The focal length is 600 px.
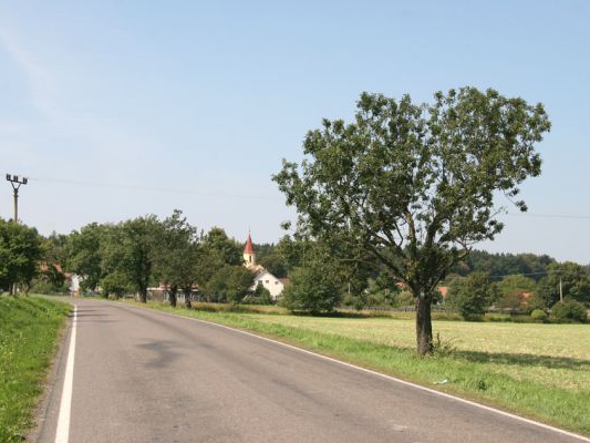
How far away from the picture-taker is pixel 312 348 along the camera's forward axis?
19879mm

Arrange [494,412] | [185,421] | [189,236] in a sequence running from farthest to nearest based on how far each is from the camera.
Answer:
[189,236], [494,412], [185,421]

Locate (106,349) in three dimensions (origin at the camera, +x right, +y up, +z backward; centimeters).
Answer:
(-538, -366, -1723)

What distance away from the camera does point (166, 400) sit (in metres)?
9.54

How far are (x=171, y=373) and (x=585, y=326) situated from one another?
77003mm

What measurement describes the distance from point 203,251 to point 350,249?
48.8 metres

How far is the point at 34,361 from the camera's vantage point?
13783 mm

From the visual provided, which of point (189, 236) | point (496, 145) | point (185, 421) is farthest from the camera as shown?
point (189, 236)

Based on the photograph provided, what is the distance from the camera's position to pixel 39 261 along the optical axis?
50084 millimetres

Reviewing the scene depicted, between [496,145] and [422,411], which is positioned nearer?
[422,411]

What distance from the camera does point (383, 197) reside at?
19.4 meters

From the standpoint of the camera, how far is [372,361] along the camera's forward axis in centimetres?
1623

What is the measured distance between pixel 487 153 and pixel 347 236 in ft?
17.1

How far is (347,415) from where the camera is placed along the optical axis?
8.60 m

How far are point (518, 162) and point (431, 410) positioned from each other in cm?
1205

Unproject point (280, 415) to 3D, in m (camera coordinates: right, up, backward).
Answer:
(-0.20, -2.73, -8.48)

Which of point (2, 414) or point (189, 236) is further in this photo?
point (189, 236)

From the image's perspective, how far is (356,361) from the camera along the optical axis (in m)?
16.2

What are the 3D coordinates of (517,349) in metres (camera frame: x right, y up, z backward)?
(11.42, -6.56, -31.06)

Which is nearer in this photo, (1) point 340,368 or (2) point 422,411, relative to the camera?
(2) point 422,411

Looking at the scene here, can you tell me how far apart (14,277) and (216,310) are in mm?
34760

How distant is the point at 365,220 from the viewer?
2009cm

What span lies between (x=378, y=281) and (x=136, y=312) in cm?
2342
